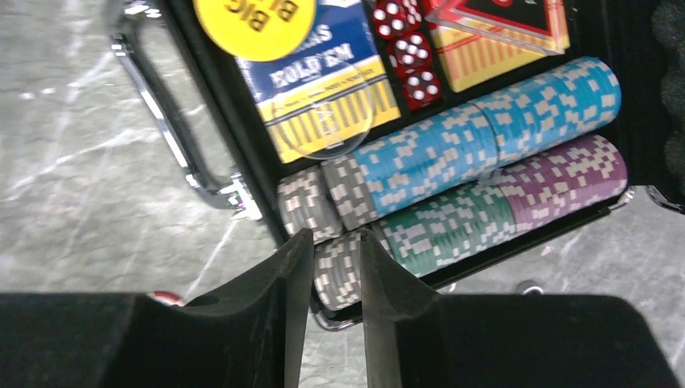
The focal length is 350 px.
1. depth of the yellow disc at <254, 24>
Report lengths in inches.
6.0 inches.
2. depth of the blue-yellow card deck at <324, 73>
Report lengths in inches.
6.7 inches.
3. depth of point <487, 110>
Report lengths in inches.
6.9 inches.
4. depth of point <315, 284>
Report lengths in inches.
7.4 inches.
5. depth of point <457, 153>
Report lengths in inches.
6.8 inches.
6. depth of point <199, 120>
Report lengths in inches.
7.8 inches.
